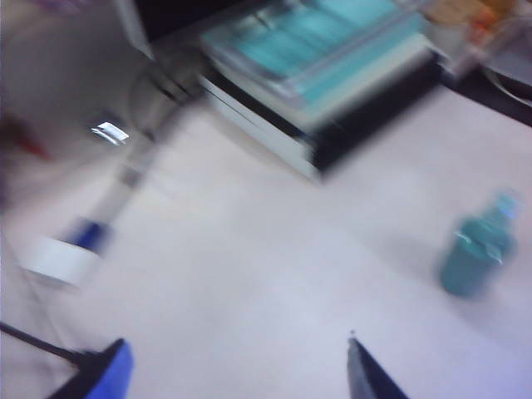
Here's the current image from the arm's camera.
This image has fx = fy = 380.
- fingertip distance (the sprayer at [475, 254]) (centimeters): 28.6
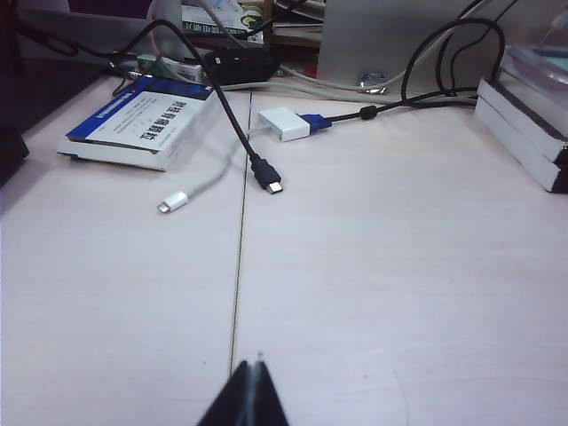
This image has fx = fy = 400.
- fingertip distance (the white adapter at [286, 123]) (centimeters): 40.7
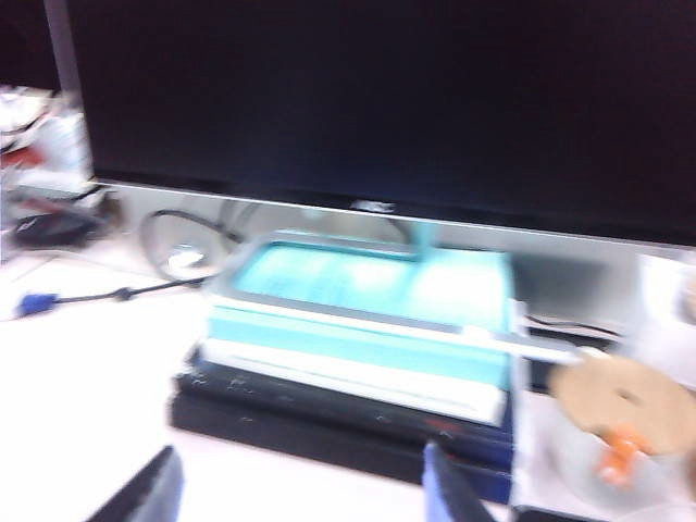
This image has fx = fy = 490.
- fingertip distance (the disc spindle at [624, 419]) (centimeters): 33.4
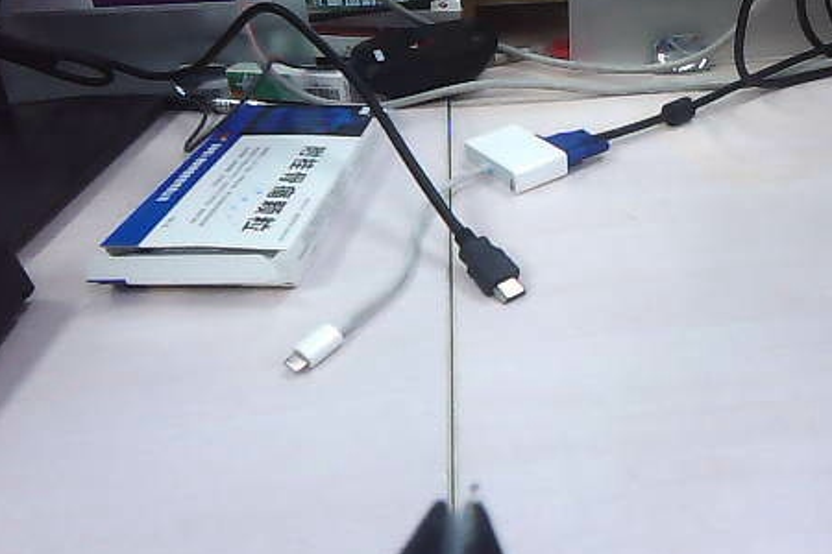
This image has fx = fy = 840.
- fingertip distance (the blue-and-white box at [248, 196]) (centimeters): 39.6
